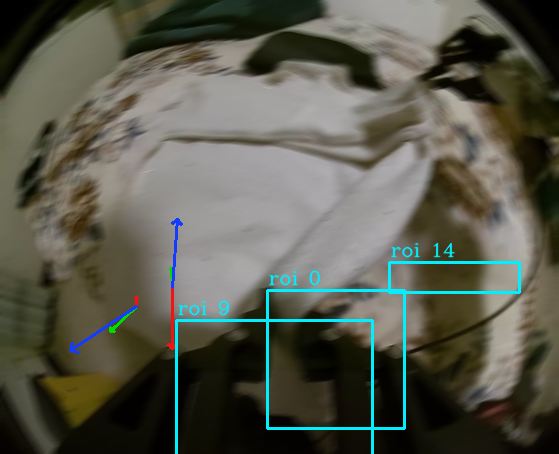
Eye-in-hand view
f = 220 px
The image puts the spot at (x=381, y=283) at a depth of 24.1 cm.
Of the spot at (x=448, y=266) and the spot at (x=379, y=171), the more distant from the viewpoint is the spot at (x=448, y=266).
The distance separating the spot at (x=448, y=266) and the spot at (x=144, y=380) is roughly 34.4 cm.
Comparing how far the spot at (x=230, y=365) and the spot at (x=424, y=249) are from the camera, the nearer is the spot at (x=230, y=365).
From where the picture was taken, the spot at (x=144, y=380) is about 4.9 cm away.
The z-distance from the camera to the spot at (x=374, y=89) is 35.8 cm.
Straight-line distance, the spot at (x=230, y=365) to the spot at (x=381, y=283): 22.8 cm.
